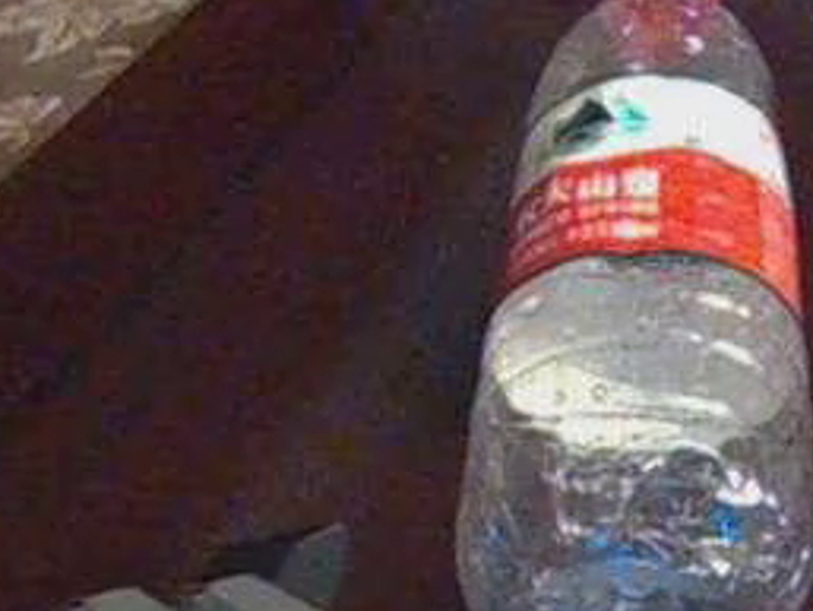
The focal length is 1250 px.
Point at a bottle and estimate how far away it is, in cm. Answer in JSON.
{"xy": [637, 504], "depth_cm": 20.2}
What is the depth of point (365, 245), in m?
0.344
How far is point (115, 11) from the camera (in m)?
1.227
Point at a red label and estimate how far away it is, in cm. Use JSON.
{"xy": [665, 197], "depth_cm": 24.1}
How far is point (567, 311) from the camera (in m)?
0.225
